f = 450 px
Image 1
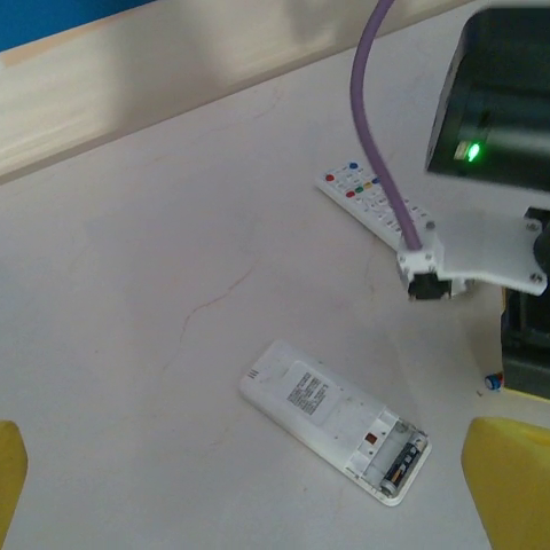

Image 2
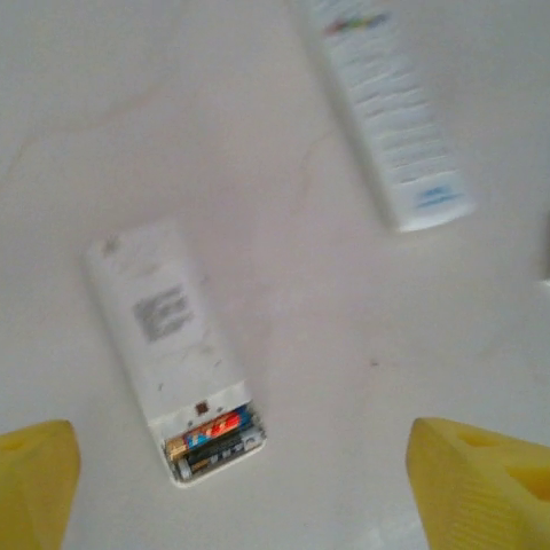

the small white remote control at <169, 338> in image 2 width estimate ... 5 cm
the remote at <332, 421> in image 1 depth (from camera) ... 30 cm
